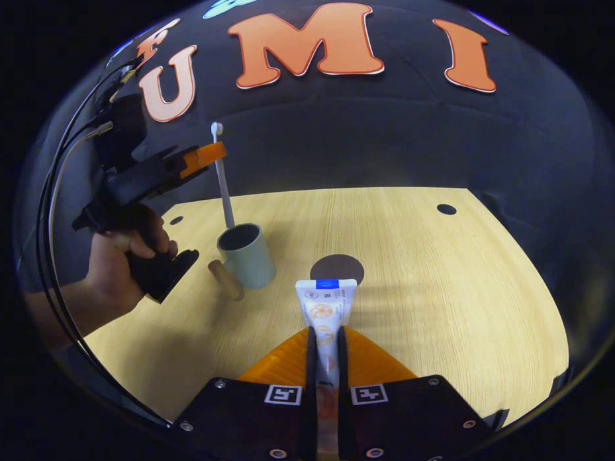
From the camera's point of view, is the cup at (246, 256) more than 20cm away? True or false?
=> True
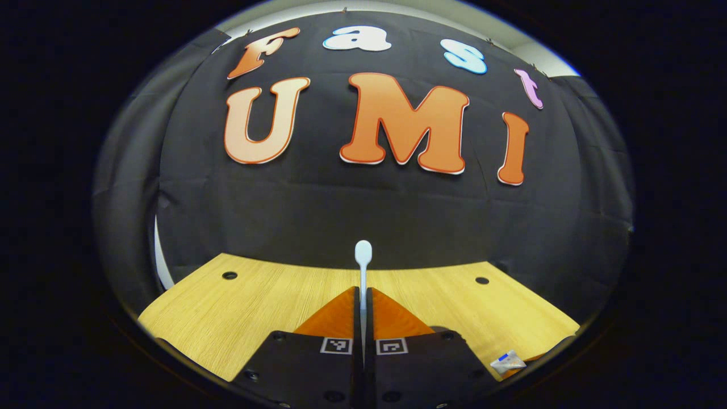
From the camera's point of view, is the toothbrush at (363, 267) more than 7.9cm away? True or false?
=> True
